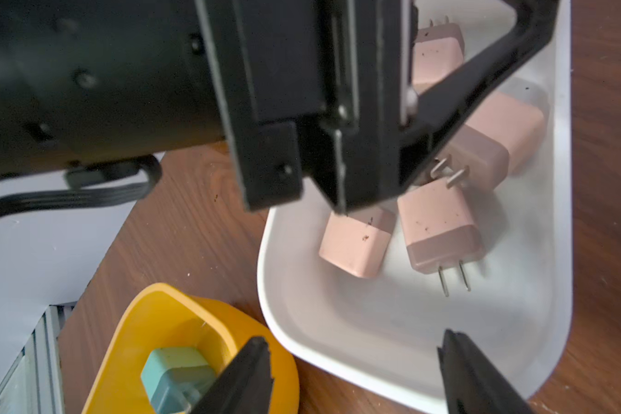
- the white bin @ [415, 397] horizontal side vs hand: right
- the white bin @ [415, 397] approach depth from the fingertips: 0.013 m
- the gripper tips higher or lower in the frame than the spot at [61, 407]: higher
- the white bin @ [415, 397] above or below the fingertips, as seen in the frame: below
